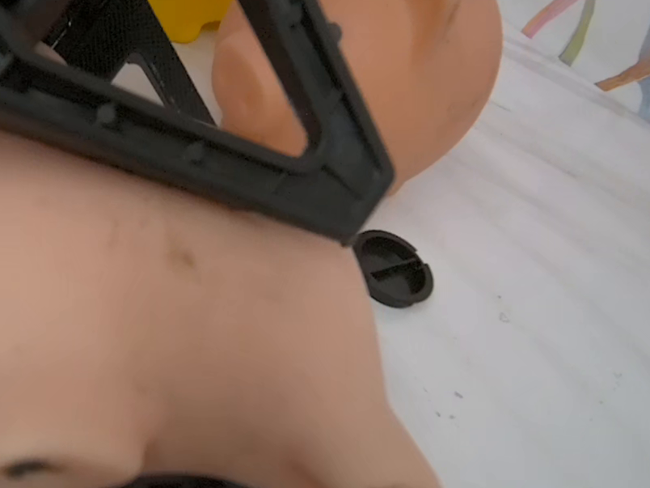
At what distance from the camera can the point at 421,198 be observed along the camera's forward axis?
0.982 feet

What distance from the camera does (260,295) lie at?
2.90 inches

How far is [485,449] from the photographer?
0.715 feet

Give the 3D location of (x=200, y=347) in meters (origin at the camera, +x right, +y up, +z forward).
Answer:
(-0.016, -0.012, 0.068)

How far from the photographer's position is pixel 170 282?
6.7 cm

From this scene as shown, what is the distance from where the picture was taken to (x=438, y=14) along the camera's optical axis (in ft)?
0.606

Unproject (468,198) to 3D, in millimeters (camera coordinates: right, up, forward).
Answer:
(68, 23, 317)

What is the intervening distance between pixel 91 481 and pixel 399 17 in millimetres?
166

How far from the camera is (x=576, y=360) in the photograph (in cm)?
27.2

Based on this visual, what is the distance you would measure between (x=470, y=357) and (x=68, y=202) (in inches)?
8.12

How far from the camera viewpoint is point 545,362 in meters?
0.262

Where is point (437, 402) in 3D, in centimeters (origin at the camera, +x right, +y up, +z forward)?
(3.7, -5.3, 22.1)

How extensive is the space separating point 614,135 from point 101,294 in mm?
439

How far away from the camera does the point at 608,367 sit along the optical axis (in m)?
0.278

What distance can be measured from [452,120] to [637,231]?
189 mm

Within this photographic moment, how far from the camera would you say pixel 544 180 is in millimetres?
362

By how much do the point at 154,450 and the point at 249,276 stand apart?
0.024 meters
